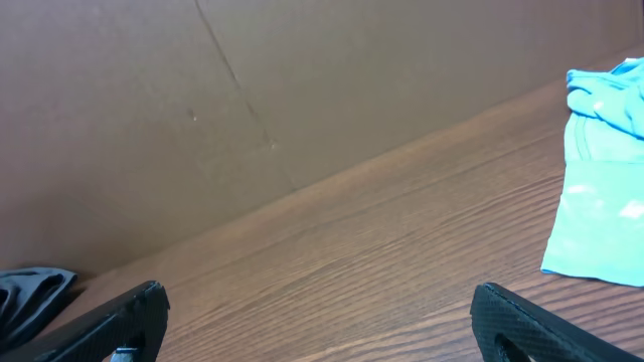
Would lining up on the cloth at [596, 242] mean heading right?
yes
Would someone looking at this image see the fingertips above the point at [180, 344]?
yes
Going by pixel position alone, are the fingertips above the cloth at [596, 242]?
no
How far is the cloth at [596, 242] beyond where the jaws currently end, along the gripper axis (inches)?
6.3 in
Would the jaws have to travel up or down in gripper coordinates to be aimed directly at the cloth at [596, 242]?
down
